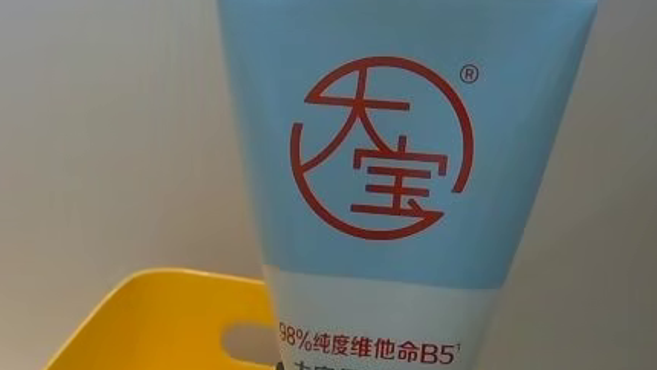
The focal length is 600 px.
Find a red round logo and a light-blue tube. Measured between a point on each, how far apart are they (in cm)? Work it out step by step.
Red round logo: pixel (408, 172), depth ≈ 12.4 cm
Light-blue tube: pixel (401, 84), depth ≈ 11.6 cm
Gap across the image ≈ 1.6 cm
Depth gap = 12.4 − 11.6 = 0.8 cm
Distance = √(gap across the image² + depth gap²) = √(1.6² + 0.8²) = 1.8 cm
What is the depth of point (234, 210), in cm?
39.5
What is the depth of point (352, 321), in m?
0.140
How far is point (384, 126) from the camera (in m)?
0.120
